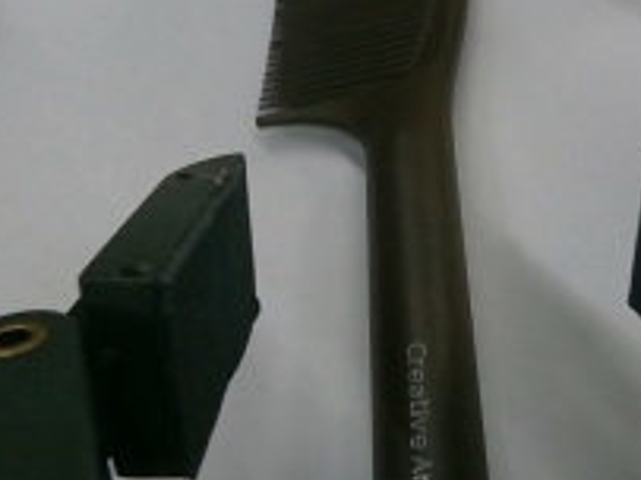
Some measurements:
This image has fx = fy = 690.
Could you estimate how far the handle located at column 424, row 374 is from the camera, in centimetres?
11.2 cm from the camera.
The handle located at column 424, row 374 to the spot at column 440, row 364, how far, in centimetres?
Somewhere around 0.3 cm.
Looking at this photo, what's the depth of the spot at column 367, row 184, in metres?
Maybe 0.142 m.
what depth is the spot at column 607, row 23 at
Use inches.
About 6.1 in.
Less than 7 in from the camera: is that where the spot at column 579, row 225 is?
yes
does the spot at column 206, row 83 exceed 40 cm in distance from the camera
no
